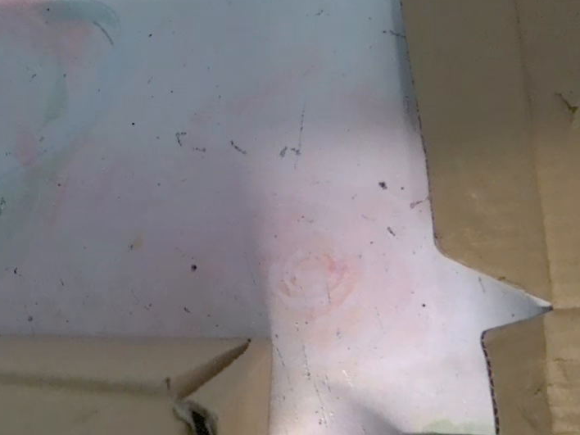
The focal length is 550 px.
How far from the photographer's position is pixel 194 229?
277 millimetres

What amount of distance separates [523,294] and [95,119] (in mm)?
218

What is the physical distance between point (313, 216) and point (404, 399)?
8.6 centimetres

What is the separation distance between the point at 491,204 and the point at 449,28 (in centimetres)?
7.6

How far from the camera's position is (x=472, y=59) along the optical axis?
0.902 feet

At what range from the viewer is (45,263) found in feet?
0.920

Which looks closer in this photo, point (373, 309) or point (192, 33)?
point (373, 309)

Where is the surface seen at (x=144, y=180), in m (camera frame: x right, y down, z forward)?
(-0.077, -0.017, 0.283)

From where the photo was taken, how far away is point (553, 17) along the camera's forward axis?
0.910 feet

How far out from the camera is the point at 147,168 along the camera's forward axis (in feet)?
0.931

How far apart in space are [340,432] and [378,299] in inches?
2.33

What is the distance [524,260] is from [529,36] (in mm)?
90

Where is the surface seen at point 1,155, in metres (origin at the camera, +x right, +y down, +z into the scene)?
(-0.165, -0.034, 0.292)

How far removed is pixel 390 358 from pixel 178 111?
15.2cm

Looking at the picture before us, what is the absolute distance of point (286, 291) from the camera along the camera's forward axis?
0.269m

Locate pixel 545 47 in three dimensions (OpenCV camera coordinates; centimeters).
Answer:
(10.3, -6.6, 27.5)

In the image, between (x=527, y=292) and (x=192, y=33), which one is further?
(x=192, y=33)

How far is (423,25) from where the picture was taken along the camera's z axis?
0.908 feet

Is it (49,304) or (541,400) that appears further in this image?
(49,304)

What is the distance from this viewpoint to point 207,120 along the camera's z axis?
285 millimetres

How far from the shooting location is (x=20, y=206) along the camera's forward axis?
0.287m
